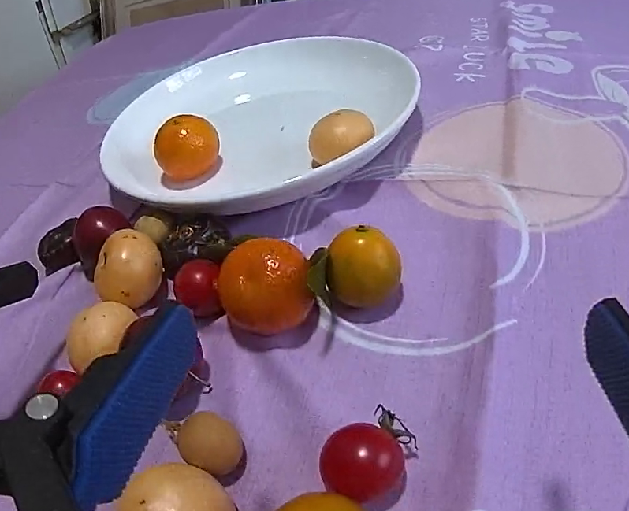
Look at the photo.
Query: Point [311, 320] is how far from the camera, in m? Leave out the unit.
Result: 0.241
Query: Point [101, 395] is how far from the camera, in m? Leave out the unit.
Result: 0.082
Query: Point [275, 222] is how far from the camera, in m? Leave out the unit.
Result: 0.300
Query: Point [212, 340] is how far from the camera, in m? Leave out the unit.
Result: 0.244
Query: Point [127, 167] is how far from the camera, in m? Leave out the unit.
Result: 0.351
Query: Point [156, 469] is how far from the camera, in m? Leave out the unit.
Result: 0.164
